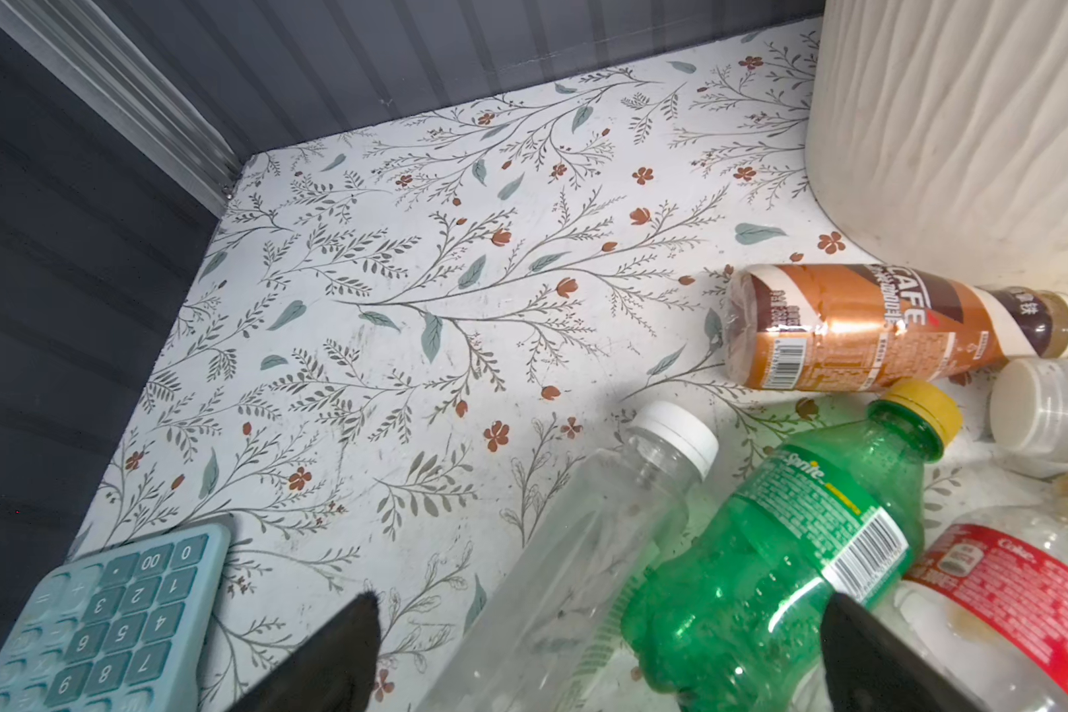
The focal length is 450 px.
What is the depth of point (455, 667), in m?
0.153
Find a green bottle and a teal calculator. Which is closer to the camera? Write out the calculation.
Green bottle: at (815, 530), depth: about 15.5 cm
Teal calculator: at (89, 689), depth: about 21.6 cm
Compare the depths: 15.5 < 21.6
Answer: green bottle
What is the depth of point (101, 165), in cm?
39.8
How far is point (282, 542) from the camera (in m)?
0.258
